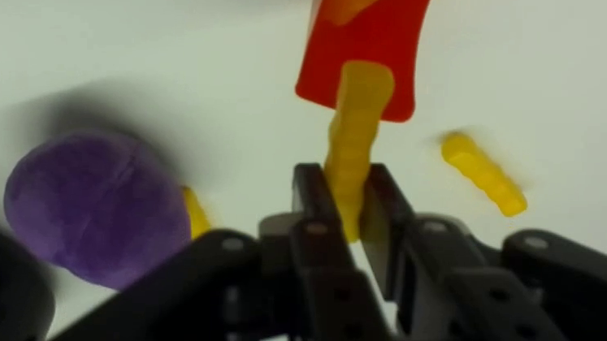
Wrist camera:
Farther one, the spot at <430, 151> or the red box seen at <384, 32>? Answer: The spot at <430, 151>
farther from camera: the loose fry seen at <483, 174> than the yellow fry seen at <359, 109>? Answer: Yes
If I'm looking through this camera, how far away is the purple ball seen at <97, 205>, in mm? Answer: 243mm
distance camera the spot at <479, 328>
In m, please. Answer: 0.096m
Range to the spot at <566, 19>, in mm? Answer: 243mm
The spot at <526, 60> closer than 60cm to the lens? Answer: Yes
